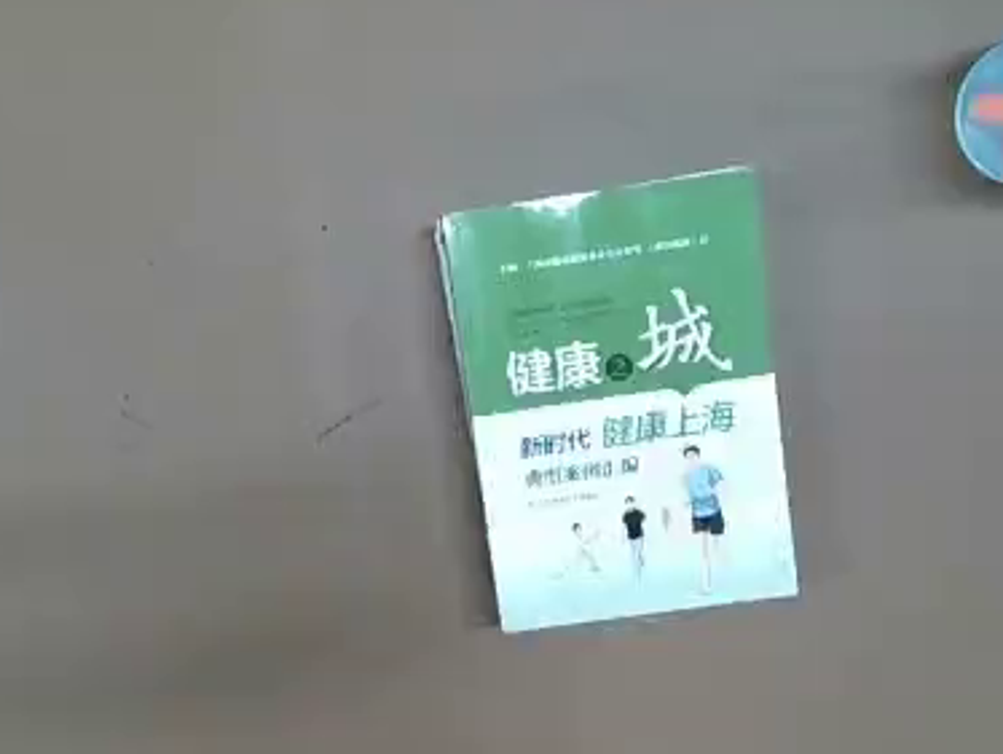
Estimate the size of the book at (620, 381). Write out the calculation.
True size ≈ 23.9 cm
Opposite edges: (594, 194), (654, 613)
Size in pixels = sqrt((654 - 594)^2 + (613 - 194)^2) = 423 px
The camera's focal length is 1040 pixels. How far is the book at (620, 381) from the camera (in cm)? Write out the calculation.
Distance = focal length * true size / size in pixels = 1040 * 23.9 / 423 = 58.8 cm
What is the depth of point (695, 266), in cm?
57.0
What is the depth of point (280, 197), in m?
0.604
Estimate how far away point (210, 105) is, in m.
0.597
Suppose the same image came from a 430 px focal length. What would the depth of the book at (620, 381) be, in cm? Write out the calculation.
Distance = focal length * true size / size in pixels = 430 * 23.9 / 423 = 24.3 cm
